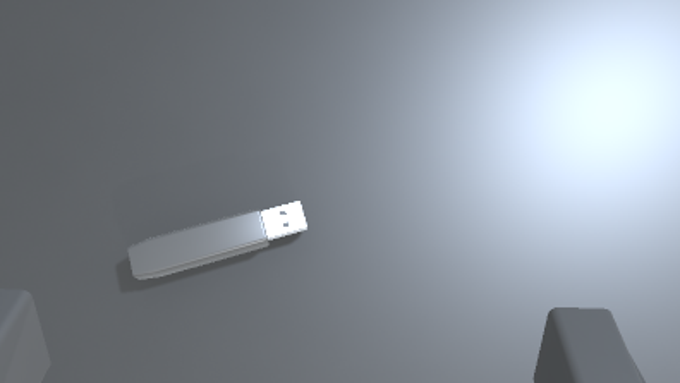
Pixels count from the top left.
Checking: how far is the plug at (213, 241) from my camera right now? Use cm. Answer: 19.5 cm
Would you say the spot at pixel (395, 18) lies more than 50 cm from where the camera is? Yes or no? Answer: no
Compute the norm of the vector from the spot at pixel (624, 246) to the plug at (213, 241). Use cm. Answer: 12.5 cm
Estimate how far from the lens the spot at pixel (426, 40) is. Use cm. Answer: 22.4 cm
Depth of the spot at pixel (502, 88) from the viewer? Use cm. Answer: 22.1 cm
